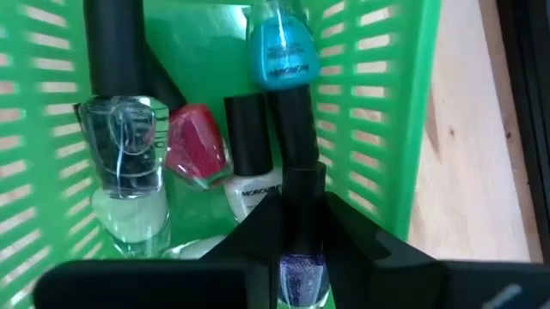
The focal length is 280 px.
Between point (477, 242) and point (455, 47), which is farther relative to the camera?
point (477, 242)

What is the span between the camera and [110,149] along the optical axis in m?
0.084

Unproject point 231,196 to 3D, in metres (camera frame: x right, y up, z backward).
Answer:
(-0.017, -0.015, -0.107)

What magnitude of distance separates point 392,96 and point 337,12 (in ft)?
0.135

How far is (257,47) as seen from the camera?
96 mm

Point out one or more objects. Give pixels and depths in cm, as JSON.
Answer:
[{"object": "teal bottle", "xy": [282, 47], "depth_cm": 9.4}, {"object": "purple glitter nail polish bottle", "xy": [302, 276], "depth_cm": 9.3}]

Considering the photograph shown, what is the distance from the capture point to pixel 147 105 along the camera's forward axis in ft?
0.277

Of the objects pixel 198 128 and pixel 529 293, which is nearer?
pixel 529 293

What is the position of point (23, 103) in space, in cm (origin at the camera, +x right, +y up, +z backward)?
(-7.2, 1.5, -7.9)

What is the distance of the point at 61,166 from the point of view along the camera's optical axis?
0.304ft

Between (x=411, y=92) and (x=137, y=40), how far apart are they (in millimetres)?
79

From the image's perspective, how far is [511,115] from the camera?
5.43 inches

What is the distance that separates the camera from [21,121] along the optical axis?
79mm

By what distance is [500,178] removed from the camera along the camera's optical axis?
14.7cm

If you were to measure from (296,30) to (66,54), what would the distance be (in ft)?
0.255

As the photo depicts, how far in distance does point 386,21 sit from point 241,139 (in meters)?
0.060

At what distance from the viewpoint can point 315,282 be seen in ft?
0.311
